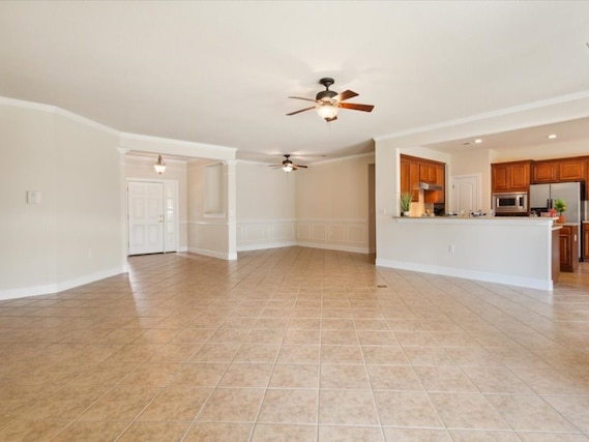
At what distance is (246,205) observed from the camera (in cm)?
946

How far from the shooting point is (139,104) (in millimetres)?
4466

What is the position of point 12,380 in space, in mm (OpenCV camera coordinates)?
(-2025, 1150, 2317)

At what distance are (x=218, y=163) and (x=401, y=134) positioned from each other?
4.63 meters

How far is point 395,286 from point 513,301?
1.54 m

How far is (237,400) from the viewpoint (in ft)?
6.59

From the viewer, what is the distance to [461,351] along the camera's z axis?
256cm

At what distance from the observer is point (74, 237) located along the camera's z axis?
5.10 metres

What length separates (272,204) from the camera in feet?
32.6

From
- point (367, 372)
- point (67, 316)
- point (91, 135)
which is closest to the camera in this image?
point (367, 372)

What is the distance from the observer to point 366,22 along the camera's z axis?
2.52 m

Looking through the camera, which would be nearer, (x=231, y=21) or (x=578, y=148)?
(x=231, y=21)

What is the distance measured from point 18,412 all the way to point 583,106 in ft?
21.1

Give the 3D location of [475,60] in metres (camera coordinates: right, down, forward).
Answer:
(1.87, -1.65, 3.13)

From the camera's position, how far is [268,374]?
2314 millimetres

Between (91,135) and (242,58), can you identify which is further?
(91,135)

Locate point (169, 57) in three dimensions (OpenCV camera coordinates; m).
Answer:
(-1.24, -1.63, 3.14)

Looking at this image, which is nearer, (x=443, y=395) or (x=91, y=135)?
(x=443, y=395)

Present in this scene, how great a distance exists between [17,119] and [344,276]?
542cm

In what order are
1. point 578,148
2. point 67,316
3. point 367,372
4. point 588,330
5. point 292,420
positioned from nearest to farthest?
1. point 292,420
2. point 367,372
3. point 588,330
4. point 67,316
5. point 578,148

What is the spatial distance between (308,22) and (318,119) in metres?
2.60

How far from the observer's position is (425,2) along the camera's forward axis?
227 cm

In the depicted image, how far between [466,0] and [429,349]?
9.07ft
